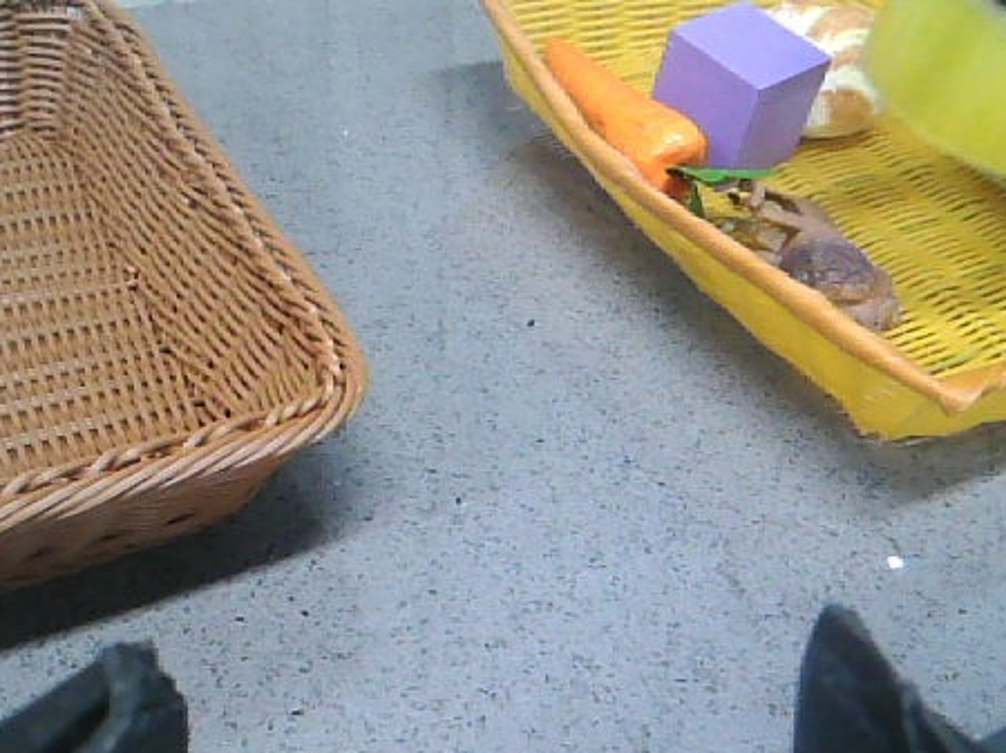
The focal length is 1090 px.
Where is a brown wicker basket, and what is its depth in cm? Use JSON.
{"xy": [72, 345], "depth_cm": 40.9}
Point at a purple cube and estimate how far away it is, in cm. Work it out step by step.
Location: (736, 72)
Endpoints: (664, 58), (808, 114)
Size in the image = √((808 − 664)² + (114 − 58)²) = 155 px
True size ≈ 7.8 cm
Distance = focal length × true size ÷ size in the image = 1090 × 7.8 ÷ 155 = 54.9 cm
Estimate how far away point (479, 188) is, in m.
0.550
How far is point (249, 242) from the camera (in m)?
0.379
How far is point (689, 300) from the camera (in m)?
0.491
